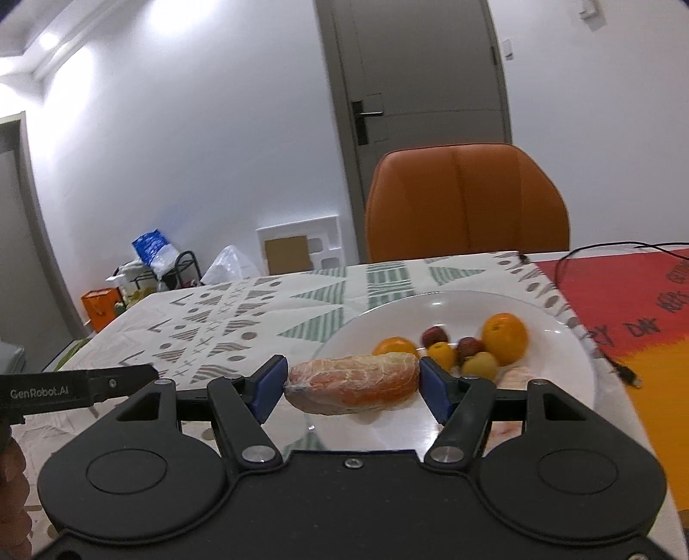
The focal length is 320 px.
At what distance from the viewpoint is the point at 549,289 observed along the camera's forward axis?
304 mm

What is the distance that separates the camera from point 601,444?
48 mm

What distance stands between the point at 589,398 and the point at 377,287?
291mm

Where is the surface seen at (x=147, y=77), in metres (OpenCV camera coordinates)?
(-1.255, -1.255, 1.339)

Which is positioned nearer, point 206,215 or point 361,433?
point 361,433

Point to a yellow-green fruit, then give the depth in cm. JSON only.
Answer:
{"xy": [480, 365], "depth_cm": 21.9}

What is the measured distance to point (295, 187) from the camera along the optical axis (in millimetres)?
1623

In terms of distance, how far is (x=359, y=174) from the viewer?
1.567m

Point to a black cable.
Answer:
[626, 374]

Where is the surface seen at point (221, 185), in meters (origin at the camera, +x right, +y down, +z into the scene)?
(-0.739, -0.554, 1.638)

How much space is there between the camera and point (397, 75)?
1333mm

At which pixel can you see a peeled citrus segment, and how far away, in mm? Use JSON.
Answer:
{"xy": [354, 384], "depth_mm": 114}

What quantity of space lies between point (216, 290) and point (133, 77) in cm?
192.9

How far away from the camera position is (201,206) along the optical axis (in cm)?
169.7

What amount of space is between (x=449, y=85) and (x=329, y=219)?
0.945 metres

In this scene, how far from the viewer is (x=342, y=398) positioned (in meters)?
0.113

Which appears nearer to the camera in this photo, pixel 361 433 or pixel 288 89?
pixel 361 433

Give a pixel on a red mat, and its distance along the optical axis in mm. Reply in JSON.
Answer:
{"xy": [624, 310], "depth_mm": 272}

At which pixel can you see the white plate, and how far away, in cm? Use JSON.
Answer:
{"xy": [563, 345], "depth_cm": 20.4}

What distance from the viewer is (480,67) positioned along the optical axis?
1.263 metres

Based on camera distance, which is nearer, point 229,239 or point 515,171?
point 515,171

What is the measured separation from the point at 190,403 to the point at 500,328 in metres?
0.221
